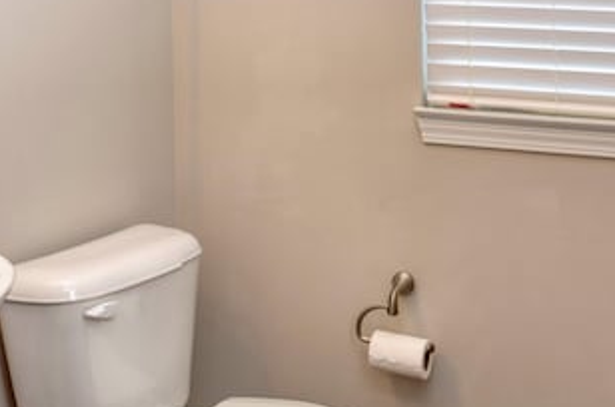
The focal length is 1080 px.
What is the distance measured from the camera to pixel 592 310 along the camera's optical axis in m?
2.14

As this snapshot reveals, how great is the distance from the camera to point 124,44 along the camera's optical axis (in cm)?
238

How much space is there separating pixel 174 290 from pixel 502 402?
28.1 inches

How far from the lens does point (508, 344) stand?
2233mm

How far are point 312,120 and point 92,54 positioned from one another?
0.50 meters

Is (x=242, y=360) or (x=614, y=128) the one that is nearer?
(x=614, y=128)

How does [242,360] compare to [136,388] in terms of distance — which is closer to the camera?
[136,388]

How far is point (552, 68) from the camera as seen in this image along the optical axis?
209 centimetres

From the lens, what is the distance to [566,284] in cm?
215

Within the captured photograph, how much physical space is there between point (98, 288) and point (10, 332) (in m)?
0.20

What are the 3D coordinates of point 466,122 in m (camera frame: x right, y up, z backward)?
(0.32, 0.16, -2.18)

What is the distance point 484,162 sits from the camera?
2.19 metres

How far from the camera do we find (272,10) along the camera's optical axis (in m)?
2.37

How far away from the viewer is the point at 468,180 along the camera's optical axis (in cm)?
221

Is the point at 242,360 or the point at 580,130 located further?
the point at 242,360

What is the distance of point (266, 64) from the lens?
240 centimetres

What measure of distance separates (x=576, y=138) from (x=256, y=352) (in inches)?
36.1

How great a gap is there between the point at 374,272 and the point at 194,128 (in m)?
0.55

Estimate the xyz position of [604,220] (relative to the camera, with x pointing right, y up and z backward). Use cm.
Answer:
(57, -3, -209)

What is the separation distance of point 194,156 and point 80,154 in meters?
0.32

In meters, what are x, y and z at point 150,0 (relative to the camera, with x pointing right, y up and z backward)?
(-0.36, 0.46, -2.44)
